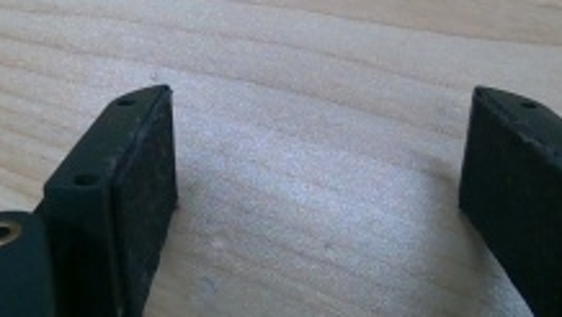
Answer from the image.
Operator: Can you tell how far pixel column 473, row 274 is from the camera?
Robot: About 10.3 cm.
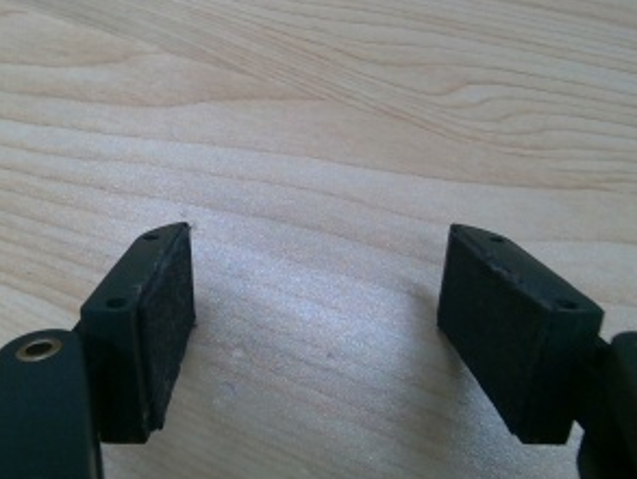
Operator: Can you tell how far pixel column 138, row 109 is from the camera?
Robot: About 13.4 cm.
